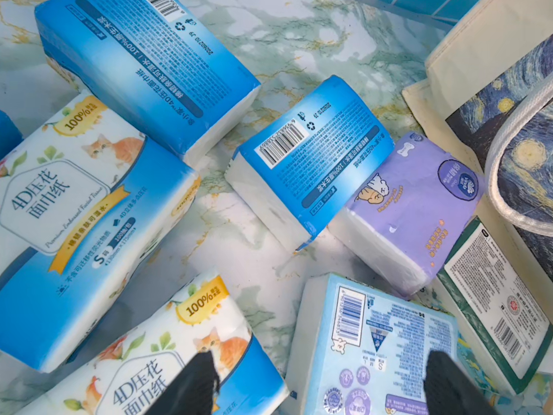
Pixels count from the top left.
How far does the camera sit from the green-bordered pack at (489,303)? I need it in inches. 12.5
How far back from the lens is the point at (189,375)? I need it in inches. 3.6
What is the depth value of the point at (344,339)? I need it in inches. 10.2
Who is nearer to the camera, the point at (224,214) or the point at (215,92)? point at (215,92)
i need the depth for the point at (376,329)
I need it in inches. 10.6
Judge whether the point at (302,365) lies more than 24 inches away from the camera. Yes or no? No
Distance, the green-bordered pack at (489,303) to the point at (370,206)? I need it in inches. 6.1
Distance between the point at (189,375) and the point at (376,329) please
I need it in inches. 8.4
